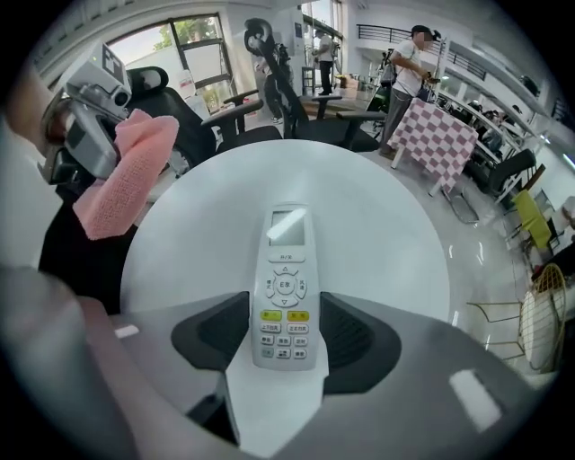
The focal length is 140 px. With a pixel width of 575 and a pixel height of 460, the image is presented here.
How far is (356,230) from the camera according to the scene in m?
0.147

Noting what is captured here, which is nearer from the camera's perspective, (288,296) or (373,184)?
(288,296)

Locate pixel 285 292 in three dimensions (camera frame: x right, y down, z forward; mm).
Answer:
(-1, 47, 91)

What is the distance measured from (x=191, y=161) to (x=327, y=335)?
83.3 cm

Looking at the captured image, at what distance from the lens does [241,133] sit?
0.868 metres

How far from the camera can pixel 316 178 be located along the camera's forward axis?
0.651ft

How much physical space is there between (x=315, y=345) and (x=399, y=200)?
0.206 metres

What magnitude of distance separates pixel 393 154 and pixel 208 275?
196.1cm

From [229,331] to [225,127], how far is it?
616 mm

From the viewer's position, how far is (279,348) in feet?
0.240

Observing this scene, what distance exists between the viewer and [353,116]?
47.0 cm

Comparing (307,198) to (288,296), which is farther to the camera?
(307,198)

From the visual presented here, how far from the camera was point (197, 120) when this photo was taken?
0.639 meters

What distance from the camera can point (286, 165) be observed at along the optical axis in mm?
223

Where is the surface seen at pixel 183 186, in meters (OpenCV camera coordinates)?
(-0.206, -0.080, 0.228)

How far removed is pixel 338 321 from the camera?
2.68 inches

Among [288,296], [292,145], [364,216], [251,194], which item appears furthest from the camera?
[292,145]

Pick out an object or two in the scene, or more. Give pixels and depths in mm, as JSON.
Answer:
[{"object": "remote control", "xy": [286, 288], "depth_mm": 93}]
